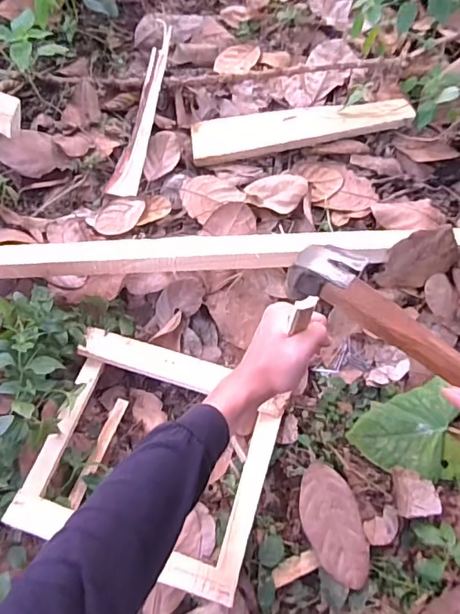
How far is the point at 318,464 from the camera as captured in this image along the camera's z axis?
0.637 meters

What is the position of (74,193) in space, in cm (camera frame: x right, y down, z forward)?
(-23.9, -17.5, 74.3)

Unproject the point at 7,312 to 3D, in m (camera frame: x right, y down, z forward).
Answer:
(-0.285, 0.006, 0.627)

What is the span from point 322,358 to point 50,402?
1.196 ft

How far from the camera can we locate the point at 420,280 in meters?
0.693

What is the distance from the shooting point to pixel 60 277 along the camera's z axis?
2.282 ft

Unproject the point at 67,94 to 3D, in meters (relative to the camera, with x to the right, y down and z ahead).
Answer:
(-0.263, -0.343, 0.772)

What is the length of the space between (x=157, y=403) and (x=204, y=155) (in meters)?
0.386

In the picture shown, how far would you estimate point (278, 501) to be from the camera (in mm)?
644

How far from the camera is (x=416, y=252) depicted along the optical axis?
67.2cm

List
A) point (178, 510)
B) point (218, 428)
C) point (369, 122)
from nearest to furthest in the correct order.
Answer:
1. point (178, 510)
2. point (218, 428)
3. point (369, 122)

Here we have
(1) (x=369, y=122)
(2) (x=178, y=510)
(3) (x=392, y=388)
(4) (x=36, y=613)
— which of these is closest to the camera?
(4) (x=36, y=613)

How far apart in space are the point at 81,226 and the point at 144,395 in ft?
0.871

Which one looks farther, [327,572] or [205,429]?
[327,572]

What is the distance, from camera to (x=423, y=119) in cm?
77.1

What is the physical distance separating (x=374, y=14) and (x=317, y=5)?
181 mm

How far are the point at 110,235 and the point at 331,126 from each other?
381 millimetres

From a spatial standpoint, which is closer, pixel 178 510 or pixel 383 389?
pixel 178 510

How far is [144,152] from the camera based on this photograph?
2.528ft

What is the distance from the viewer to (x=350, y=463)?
0.648m

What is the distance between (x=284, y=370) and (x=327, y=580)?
0.918 ft

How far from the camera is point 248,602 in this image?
58.0cm

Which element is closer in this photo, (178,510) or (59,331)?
(178,510)
